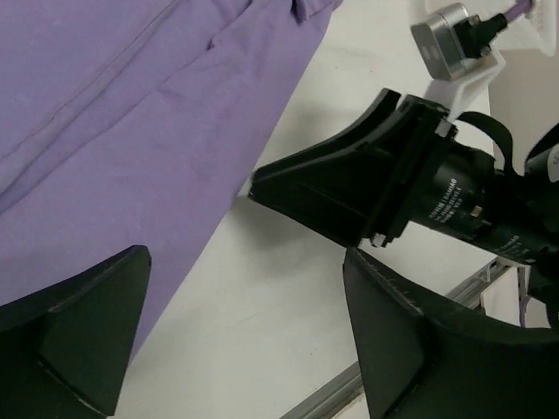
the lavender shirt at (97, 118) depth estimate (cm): 22
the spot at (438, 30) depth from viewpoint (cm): 22
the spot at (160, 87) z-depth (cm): 25
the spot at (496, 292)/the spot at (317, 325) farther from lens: spot at (496, 292)
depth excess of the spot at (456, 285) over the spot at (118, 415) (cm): 36
